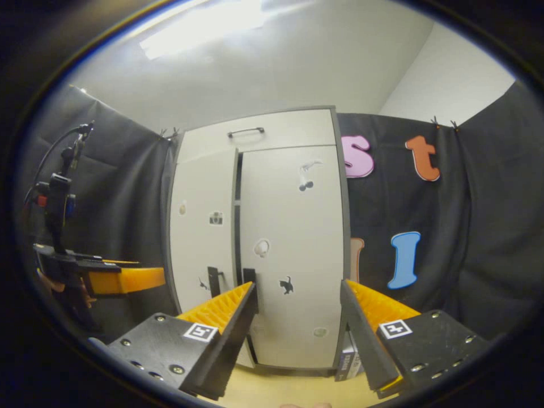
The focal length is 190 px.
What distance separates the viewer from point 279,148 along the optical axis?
0.48 metres

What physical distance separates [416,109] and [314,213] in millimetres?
1880

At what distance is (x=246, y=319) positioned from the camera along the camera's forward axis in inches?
4.17

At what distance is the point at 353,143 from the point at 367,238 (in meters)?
0.51

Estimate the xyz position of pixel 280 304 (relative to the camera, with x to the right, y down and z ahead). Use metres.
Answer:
(0.013, 0.291, 0.400)

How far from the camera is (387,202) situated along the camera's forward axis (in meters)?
0.68

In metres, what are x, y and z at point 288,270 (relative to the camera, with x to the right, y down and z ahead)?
(0.036, 0.183, 0.412)

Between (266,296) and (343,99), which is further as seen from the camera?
(343,99)

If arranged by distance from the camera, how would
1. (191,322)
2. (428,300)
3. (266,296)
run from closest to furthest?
(191,322) < (266,296) < (428,300)

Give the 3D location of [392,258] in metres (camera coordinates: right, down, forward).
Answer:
(0.529, 0.276, 0.647)

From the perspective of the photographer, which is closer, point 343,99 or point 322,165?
point 322,165

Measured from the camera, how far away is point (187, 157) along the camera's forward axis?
558 millimetres

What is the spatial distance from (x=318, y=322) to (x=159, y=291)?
0.75m

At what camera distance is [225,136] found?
0.54m

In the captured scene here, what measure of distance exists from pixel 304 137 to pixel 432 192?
0.69 meters

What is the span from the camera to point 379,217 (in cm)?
68.4

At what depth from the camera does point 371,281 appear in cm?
66.4

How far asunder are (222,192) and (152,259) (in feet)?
2.00

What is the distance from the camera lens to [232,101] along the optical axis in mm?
1952

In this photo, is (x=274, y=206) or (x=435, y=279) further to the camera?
(x=435, y=279)

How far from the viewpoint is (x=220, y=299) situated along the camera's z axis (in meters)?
0.11

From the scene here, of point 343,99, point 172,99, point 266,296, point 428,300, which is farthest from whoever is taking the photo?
point 343,99

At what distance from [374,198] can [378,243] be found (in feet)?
0.76
